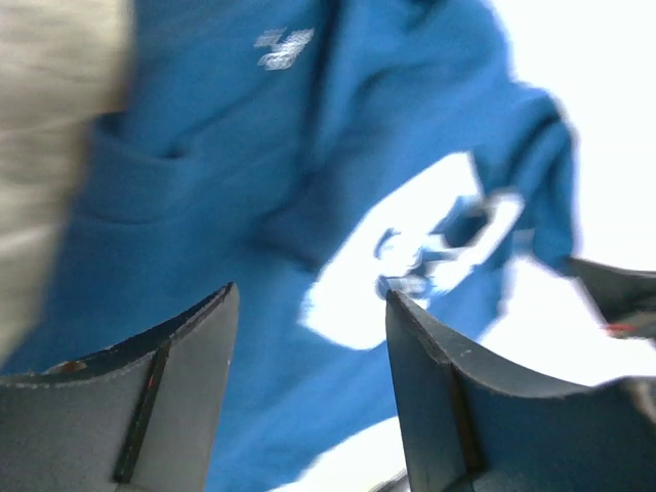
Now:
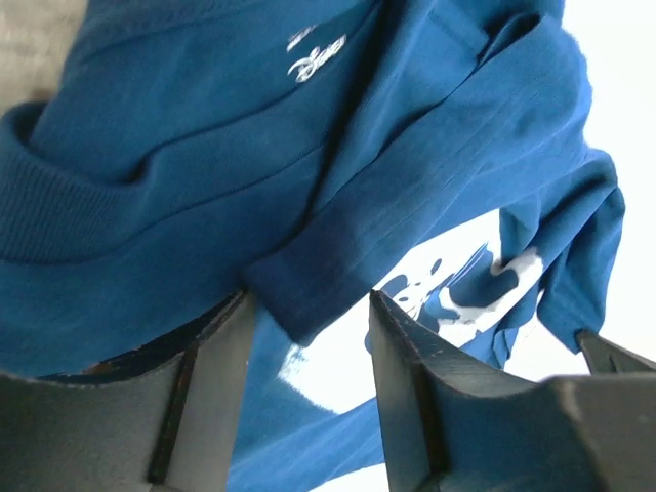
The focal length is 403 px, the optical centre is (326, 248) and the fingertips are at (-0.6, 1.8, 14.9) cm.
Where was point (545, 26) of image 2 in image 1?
out of view
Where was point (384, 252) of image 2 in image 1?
[367, 193]
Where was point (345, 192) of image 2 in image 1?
[333, 151]
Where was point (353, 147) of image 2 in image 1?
[329, 114]
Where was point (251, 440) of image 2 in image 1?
[284, 381]
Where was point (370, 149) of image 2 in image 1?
[344, 113]
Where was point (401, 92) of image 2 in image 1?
[359, 64]
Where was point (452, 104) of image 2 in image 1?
[400, 66]
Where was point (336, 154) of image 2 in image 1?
[317, 122]
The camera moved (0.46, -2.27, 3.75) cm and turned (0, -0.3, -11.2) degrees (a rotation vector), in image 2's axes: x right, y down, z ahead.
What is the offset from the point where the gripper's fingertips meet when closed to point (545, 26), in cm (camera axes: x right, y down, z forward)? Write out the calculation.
Same point in image 1: out of view, so can't triangulate
Depth ≈ 14.2 cm
Right of the camera ≈ 7.9 cm
Down from the camera ≈ -8.0 cm
Offset = (right, down, depth) - fingertips = (7.9, -8.0, 14.2) - (-0.6, 1.8, 14.9) = (8.5, -9.8, -0.7) cm
Would closing now pinch that exact spot? no
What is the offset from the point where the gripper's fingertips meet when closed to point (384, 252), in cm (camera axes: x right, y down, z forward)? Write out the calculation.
Same point in image 1: (367, 193)
Lens distortion: small
With the camera's turn undone = (367, 193) rotated by (0, 0.3, 11.2) degrees = (379, 202)
Parallax in y = 202 - 252 = -50 px
Pixels from centre = 202 - 248 = -46 px
Depth = (focal length * move down - pixels from centre * move ahead) / parallax = (403 * (-2.27) - (-46) * 3.75) / (-50) = (-914.81 - (-172.5)) / (-50) = -742.31 / (-50) = 14.8 cm
Right of the camera = (x - centre x) * depth / focal length = (384 - 326) * 14.8 / 403 = 2.1 cm
Down from the camera = (y - centre y) * depth / focal length = (252 - 248) * 14.8 / 403 = 0.1 cm
Offset = (right, down, depth) - fingertips = (2.1, 0.1, 14.8) - (-0.6, 1.8, 14.9) = (2.7, -1.7, -0.1) cm
Would closing now pinch that exact spot? maybe
